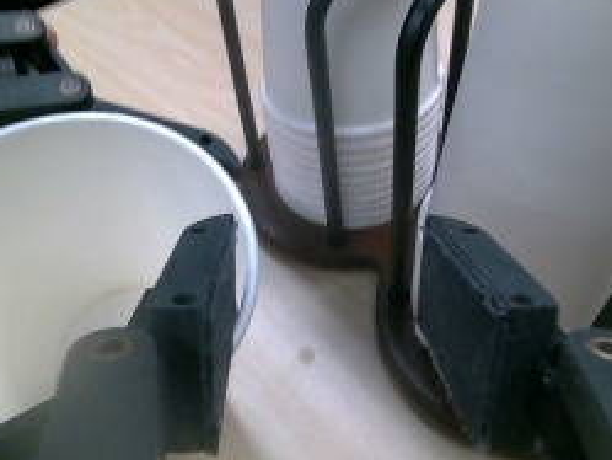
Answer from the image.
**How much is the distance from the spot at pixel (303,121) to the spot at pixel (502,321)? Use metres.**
0.141 m

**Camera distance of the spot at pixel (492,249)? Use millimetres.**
87 mm

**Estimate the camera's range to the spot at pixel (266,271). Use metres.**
0.238 m

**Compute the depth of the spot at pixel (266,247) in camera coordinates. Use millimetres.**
247 mm

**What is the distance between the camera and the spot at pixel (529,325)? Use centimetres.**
7.2 cm

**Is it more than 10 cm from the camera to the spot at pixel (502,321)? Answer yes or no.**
no

